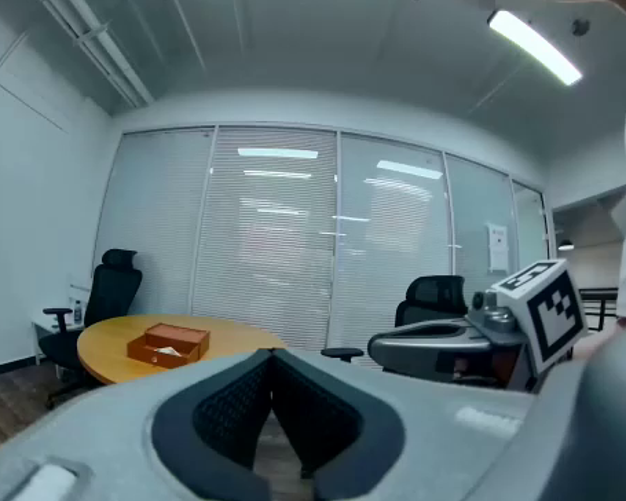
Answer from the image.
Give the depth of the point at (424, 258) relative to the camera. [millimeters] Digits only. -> 1709
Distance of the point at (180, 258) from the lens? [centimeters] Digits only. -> 144.5
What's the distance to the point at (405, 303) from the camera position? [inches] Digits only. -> 47.1
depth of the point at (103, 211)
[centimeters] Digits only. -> 135.7
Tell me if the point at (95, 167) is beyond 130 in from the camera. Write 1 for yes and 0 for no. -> 0
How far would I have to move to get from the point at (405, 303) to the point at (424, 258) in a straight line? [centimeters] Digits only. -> 69.4
